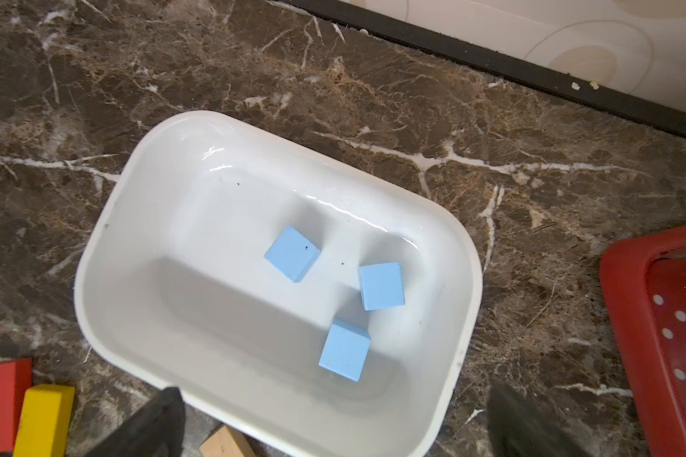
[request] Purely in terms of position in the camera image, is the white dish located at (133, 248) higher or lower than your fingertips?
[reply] higher
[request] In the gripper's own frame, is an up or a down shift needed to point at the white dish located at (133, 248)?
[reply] down
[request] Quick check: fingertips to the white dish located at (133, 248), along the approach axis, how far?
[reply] 13.7 cm
